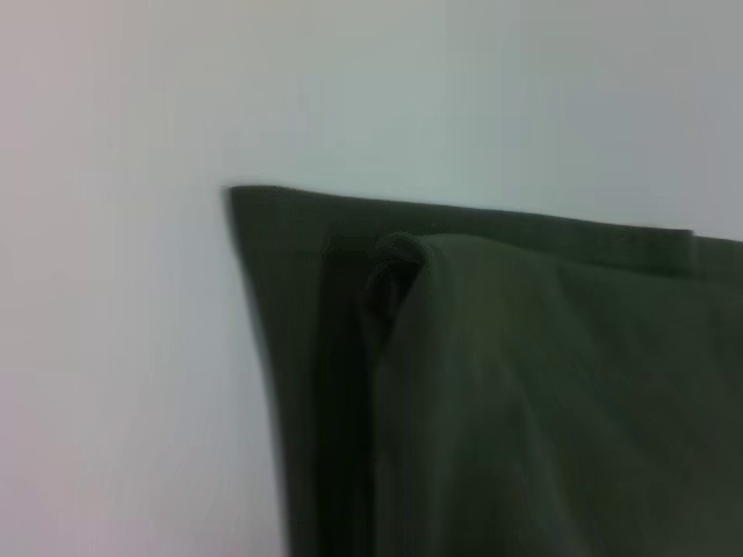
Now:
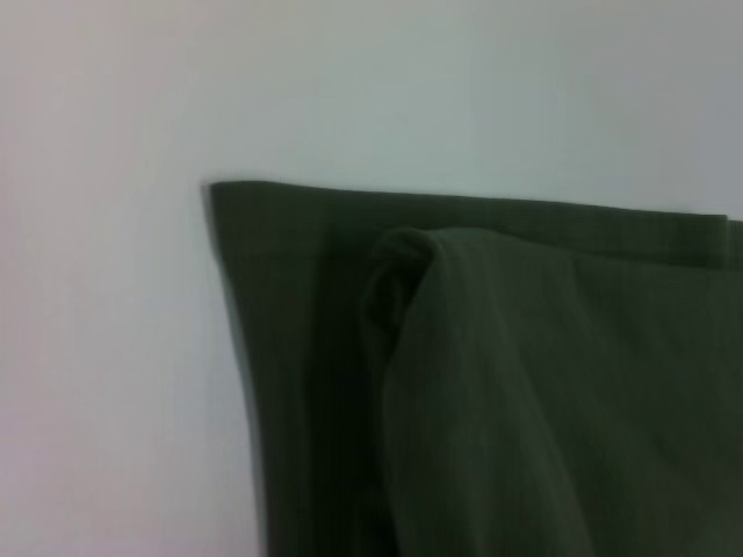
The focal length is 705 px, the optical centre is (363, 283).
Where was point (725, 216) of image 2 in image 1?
[690, 231]
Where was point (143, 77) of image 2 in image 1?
[172, 91]
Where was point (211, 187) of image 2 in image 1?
[231, 190]
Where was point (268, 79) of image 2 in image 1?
[282, 95]
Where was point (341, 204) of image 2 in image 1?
[346, 210]
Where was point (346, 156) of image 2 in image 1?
[350, 166]
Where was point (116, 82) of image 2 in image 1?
[149, 95]
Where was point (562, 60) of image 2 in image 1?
[545, 85]
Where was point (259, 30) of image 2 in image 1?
[274, 52]
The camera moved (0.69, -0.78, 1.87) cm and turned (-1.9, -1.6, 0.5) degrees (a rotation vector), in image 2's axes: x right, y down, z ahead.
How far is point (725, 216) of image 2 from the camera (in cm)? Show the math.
Same point in image 1: (690, 231)
Lens distortion: small
Without the rotation = (690, 231) rotated by (1.9, 1.6, -0.5) degrees = (715, 204)
Shift in y = 204 - 216 = -12 px
Pixels from centre = 204 - 283 = -79 px
Depth = (focal length * move down - pixels from centre * move ahead) / shift = (705 * (-0.78) - (-79) * 1.87) / (-12) = (-549.9 - (-147.73)) / (-12) = -402.17 / (-12) = 33.5 cm
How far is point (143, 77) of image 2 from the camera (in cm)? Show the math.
Same point in image 1: (172, 91)
Lens distortion: small
Without the rotation = (172, 91) rotated by (1.9, 1.6, -0.5) degrees = (189, 69)
Shift in x = 189 - 143 = 46 px
Pixels from centre = 189 - 363 = -174 px
Depth = (focal length * move right - pixels from centre * move ahead) / shift = (705 * 0.69 - (-174) * 1.87) / 46 = (486.45 - (-325.38)) / 46 = 811.83 / 46 = 17.6 cm
